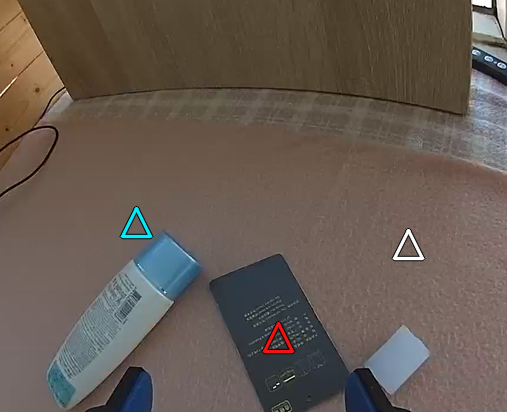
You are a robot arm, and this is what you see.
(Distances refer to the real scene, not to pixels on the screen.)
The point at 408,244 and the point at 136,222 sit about 210 millimeters from each other.
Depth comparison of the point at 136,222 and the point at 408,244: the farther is the point at 136,222.
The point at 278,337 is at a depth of 192 millimeters.
